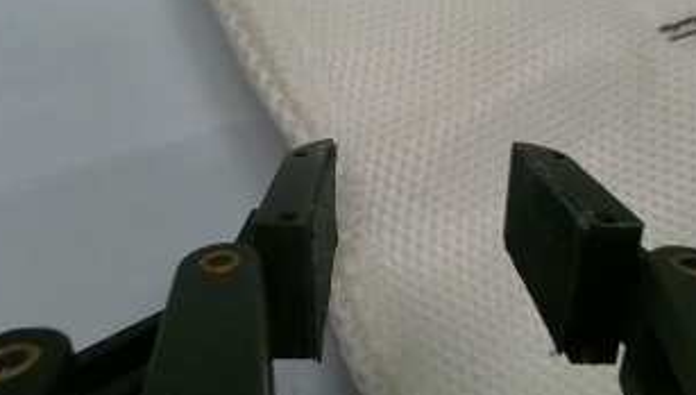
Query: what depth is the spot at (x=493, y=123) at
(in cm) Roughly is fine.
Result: 16
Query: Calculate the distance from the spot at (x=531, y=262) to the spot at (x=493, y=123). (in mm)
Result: 85
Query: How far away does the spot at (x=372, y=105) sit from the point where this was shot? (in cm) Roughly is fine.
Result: 16
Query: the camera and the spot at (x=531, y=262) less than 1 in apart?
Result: No
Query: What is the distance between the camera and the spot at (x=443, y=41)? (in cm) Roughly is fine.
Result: 17
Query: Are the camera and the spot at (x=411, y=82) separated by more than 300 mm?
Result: No
